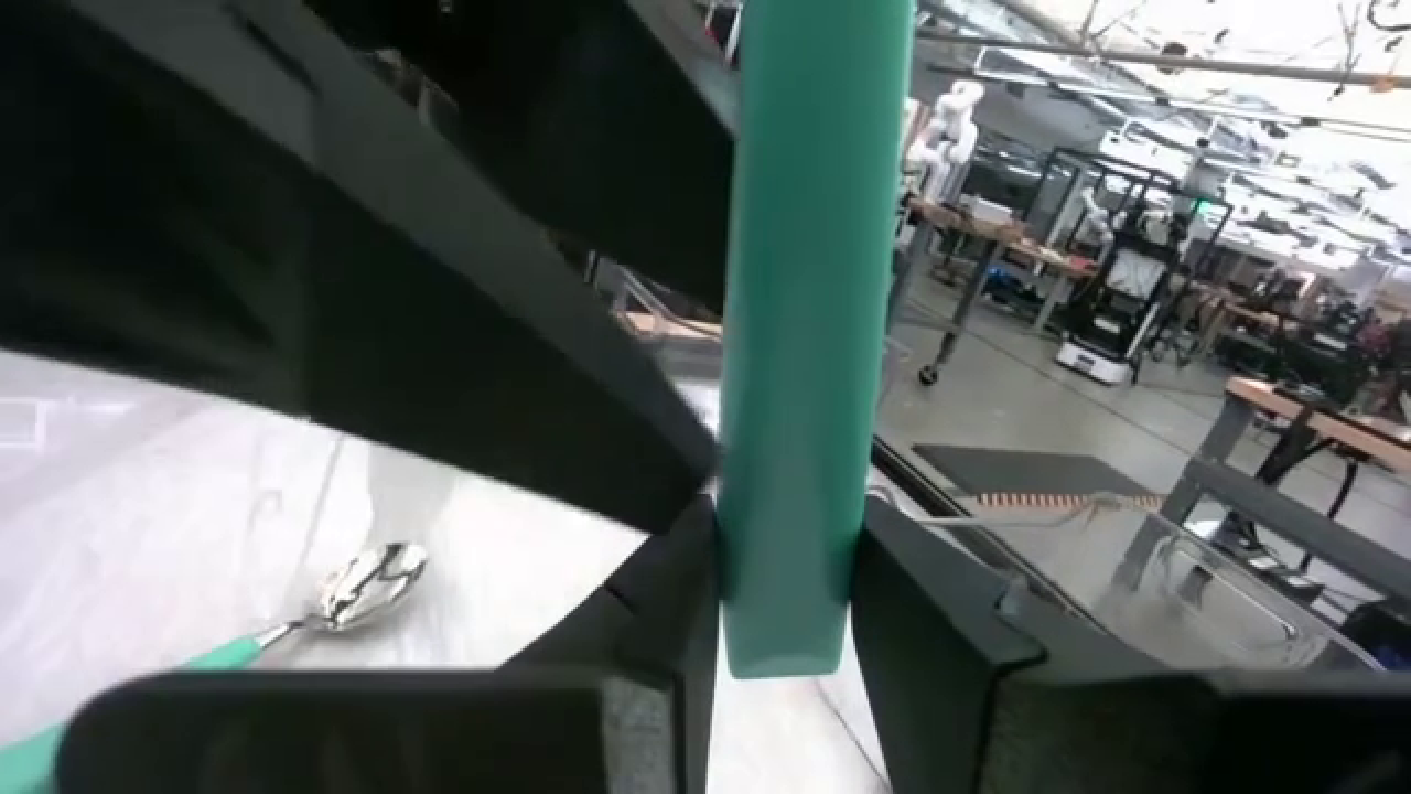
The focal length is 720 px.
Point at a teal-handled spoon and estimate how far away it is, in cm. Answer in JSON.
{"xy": [816, 263], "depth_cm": 8.2}
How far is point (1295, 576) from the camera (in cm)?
247.2
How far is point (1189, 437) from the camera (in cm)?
474.5
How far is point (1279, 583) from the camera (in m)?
2.445
